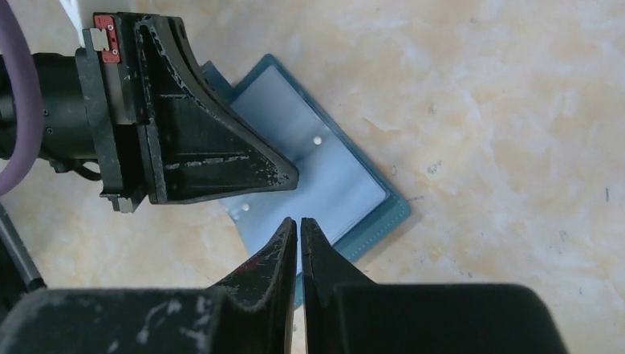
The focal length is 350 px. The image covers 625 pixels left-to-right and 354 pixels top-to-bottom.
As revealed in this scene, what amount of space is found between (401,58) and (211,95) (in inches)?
5.05

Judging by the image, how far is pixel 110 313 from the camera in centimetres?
3.2

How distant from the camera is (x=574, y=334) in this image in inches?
7.42

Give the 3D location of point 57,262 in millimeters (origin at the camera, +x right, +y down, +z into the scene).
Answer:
(-238, 80, 318)

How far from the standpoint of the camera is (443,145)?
22.0cm

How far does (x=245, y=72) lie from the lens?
273 millimetres

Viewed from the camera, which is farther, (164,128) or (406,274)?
(406,274)

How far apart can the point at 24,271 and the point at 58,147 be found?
0.23 metres

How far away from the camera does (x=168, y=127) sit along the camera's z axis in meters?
0.19

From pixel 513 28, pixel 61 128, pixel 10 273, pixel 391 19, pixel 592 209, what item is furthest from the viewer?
pixel 10 273

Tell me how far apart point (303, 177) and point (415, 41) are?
0.390 ft

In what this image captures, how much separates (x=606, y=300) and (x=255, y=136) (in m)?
0.21

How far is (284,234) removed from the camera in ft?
0.39

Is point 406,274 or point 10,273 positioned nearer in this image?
point 406,274

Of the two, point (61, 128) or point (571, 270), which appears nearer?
point (61, 128)

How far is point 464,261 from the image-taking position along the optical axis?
0.688 ft

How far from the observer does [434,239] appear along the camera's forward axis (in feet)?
0.71

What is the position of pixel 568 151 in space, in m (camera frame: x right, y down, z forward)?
(0.147, -0.015, 0.198)

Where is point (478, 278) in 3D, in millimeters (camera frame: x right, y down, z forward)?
(99, 61, 206)

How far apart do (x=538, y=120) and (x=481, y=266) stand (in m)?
0.09

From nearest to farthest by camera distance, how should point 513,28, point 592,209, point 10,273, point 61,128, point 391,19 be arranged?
point 61,128 → point 592,209 → point 513,28 → point 391,19 → point 10,273

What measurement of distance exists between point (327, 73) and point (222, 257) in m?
0.16

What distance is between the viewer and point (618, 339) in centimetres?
18.3
